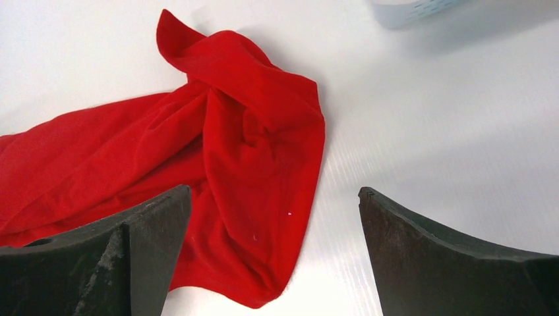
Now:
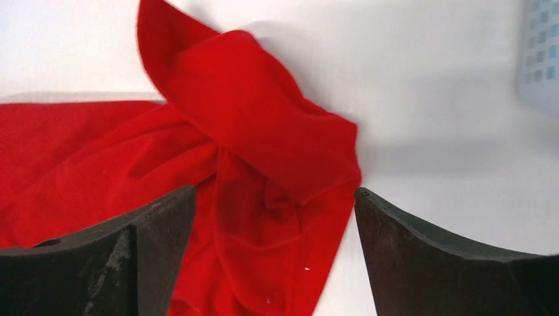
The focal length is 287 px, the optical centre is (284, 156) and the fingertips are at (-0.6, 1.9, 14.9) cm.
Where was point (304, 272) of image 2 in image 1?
[287, 217]
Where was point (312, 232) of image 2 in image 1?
[291, 177]
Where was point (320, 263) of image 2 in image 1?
[301, 208]
